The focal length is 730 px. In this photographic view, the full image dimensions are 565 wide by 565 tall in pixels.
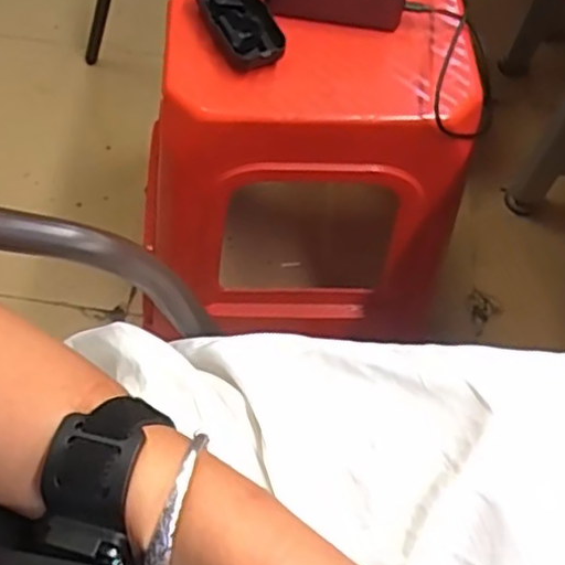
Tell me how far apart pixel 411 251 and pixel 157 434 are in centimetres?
57.4

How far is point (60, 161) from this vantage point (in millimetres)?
1250

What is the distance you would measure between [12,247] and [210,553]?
214 mm

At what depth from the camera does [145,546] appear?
283 millimetres

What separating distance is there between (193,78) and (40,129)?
0.72m

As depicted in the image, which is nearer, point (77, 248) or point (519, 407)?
point (519, 407)

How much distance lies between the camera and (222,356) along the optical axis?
0.45 meters

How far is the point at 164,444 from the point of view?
296 mm

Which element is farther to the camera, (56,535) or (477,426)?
(477,426)

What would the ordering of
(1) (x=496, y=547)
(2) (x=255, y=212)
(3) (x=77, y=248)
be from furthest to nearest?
(2) (x=255, y=212) → (3) (x=77, y=248) → (1) (x=496, y=547)

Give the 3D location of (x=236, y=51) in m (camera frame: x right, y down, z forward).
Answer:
(-0.042, -0.212, 0.654)

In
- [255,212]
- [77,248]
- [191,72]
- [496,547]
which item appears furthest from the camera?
[255,212]

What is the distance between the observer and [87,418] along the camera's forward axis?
0.30 metres

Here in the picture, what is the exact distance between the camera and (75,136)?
4.130 ft

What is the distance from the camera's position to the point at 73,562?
0.928 feet

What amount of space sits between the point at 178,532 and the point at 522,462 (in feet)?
0.55

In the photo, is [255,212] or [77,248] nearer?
[77,248]

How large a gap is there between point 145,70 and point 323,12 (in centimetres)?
74.8

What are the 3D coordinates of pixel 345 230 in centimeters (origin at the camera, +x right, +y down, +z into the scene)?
(9.6, -8.0, 111.0)

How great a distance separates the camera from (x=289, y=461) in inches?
14.94

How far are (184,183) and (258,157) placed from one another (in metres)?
0.08

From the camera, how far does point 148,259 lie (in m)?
0.46

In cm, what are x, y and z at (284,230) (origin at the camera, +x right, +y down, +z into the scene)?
(0.2, -8.1, 111.9)
